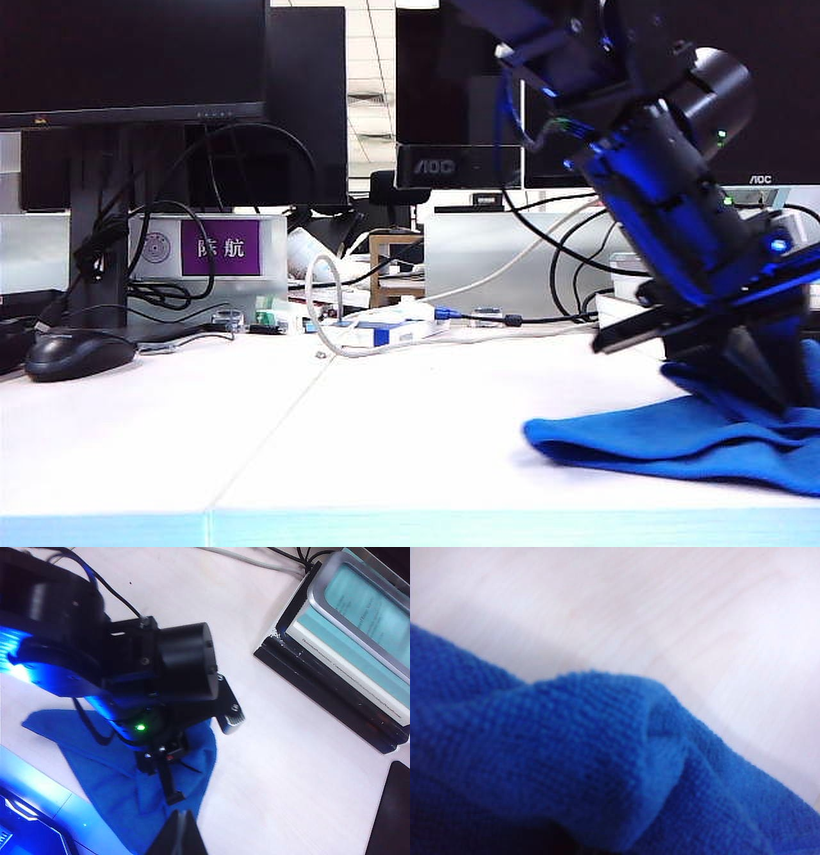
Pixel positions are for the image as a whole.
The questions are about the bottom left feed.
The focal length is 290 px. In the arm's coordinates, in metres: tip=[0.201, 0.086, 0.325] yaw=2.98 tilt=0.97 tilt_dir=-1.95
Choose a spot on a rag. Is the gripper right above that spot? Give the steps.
Rag: pixel (103, 778)
Spot straight below the gripper: (128, 815)
Gap right in the picture ≈ -0.035 m
Gap up in the picture ≈ 0.041 m
Picture right, in the arm's axes = (cos(yaw), sin(yaw)) = (cos(2.98), sin(2.98)) = (-0.987, 0.161)
Picture up, in the arm's axes = (-sin(yaw), cos(yaw)) = (-0.161, -0.987)
Move = gap right × picture right + gap up × picture up = -0.035 × (-0.987, 0.161) + 0.041 × (-0.161, -0.987) = (0.028, -0.046) m
New position = tip + move = (0.201, 0.086) + (0.028, -0.046) = (0.229, 0.040) m
Length of the move = √(0.028² + (-0.046)²) = 0.054 m
Lined up (within 0.02 m)? 0.054 ≥ 0.02, so no
